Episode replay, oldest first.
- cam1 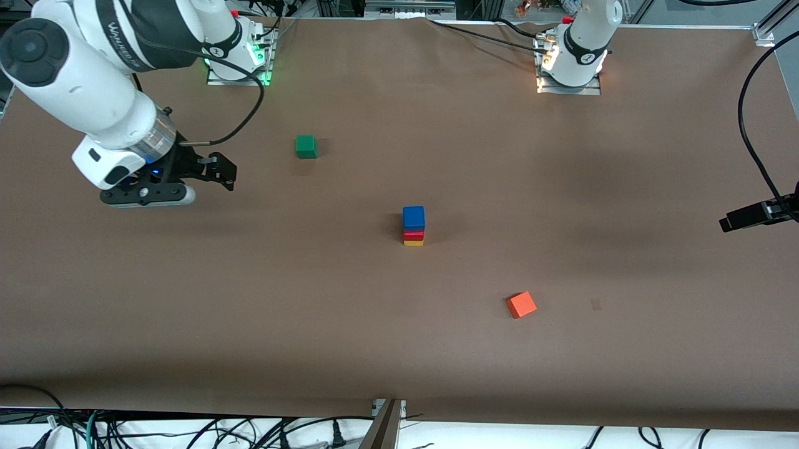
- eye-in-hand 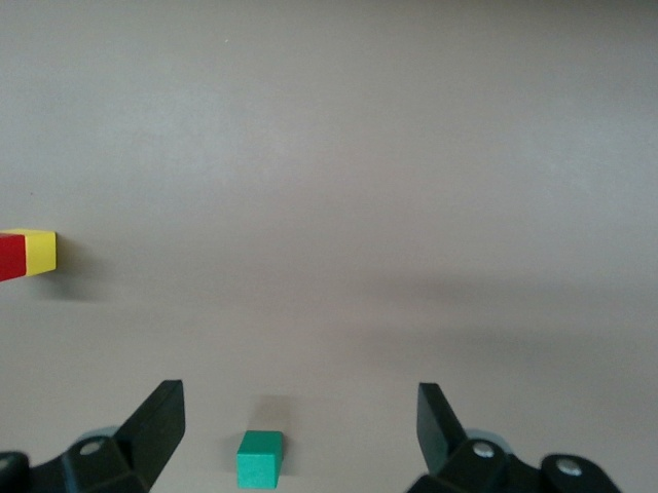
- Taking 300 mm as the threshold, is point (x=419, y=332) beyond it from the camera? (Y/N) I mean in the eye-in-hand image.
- Y
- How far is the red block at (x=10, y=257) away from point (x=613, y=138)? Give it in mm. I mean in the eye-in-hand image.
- approx. 713 mm
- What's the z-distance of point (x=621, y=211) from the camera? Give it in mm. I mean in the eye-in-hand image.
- approx. 484 mm
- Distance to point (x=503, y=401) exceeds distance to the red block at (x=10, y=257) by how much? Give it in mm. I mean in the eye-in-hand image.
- approx. 81 mm
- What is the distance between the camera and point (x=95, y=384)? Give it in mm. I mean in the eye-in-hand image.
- approx. 538 mm
